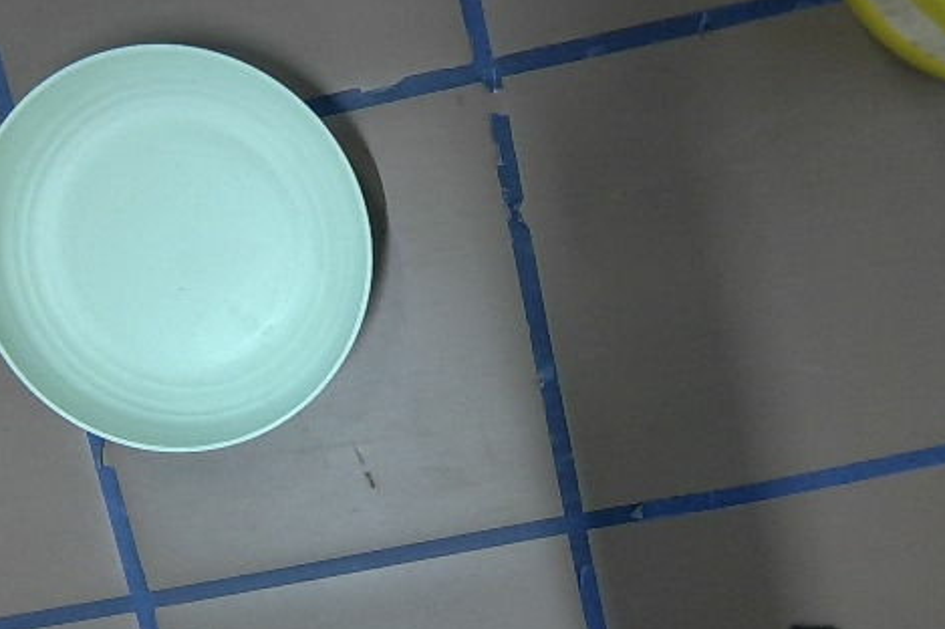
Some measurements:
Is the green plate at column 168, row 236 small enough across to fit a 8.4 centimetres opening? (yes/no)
No.
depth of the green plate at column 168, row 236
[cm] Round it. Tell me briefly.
The green plate at column 168, row 236 sits 48 centimetres from the camera.
